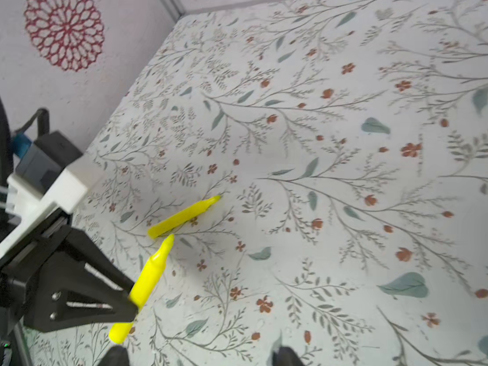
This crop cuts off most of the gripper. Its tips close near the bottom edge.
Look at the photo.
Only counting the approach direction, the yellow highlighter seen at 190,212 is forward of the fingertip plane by 289 mm.
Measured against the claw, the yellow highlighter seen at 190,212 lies left.
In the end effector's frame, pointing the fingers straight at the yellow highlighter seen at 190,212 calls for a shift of 16 mm to the left and 109 mm down.
